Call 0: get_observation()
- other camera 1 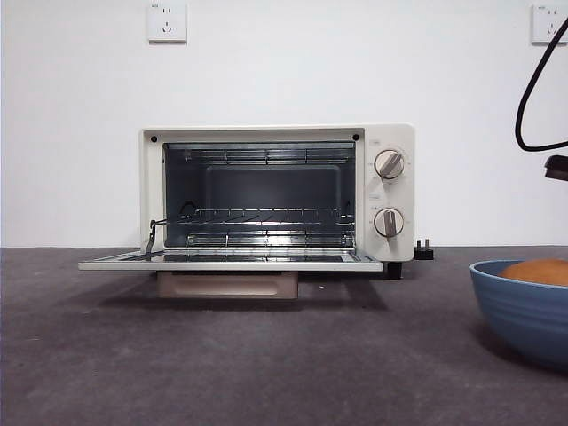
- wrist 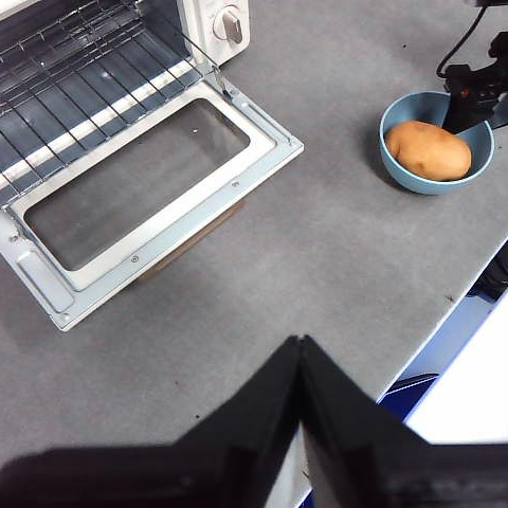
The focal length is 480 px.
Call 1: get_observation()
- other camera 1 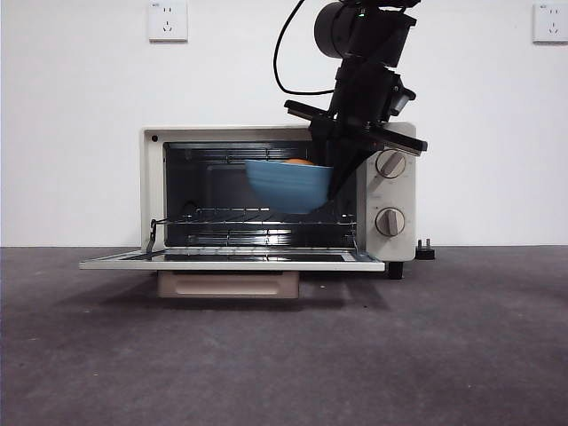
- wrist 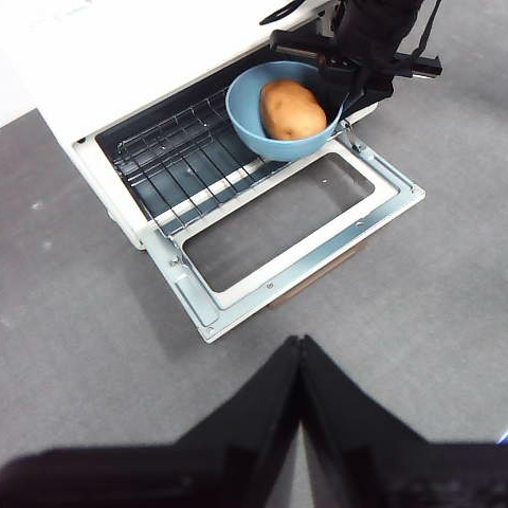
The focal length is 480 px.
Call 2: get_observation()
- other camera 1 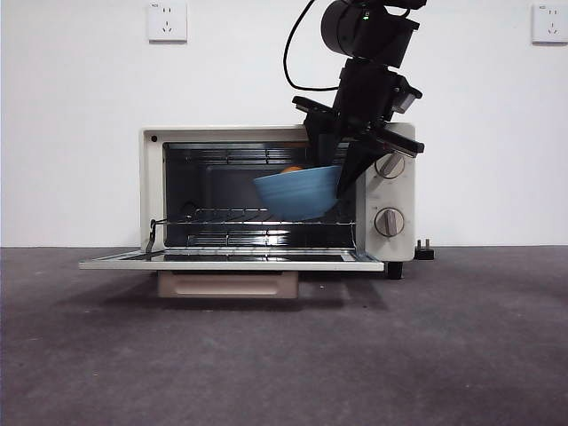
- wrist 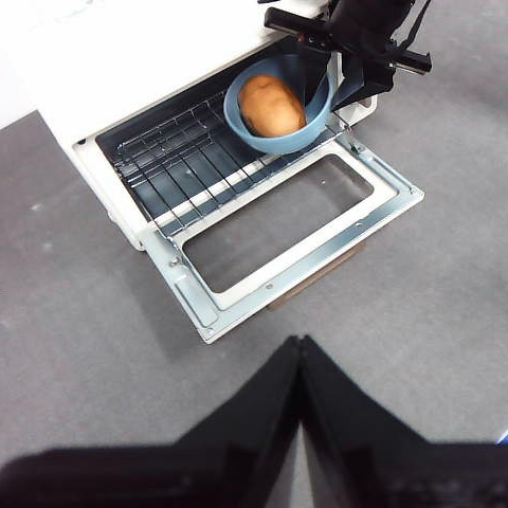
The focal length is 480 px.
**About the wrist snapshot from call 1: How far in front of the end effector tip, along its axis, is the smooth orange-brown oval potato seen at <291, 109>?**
43.3 centimetres

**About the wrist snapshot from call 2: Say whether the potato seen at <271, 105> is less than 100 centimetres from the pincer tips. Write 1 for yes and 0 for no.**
1

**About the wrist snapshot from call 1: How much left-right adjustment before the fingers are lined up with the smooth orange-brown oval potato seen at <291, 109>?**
0.9 centimetres left

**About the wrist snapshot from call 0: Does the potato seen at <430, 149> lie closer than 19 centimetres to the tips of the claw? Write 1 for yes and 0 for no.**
0

